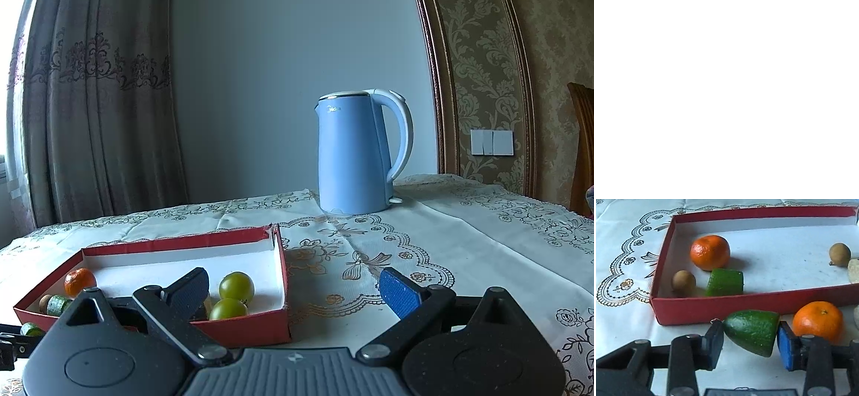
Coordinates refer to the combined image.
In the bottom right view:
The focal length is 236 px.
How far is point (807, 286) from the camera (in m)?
0.248
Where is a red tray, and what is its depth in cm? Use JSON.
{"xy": [726, 304], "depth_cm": 18.8}
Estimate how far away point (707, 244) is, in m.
0.250
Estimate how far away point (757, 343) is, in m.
0.134
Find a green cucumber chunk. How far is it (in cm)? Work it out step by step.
Position in the image: (725, 282)
Edge pixels: (708, 282), (743, 282)
Span in pixels = 743 - 708 = 35 px
Real span ~ 3.1 cm
Depth = focal length * real span / span in pixels = 236 * 3.1 / 35 = 20.9 cm
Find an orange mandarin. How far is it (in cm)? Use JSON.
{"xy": [818, 321], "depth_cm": 16.3}
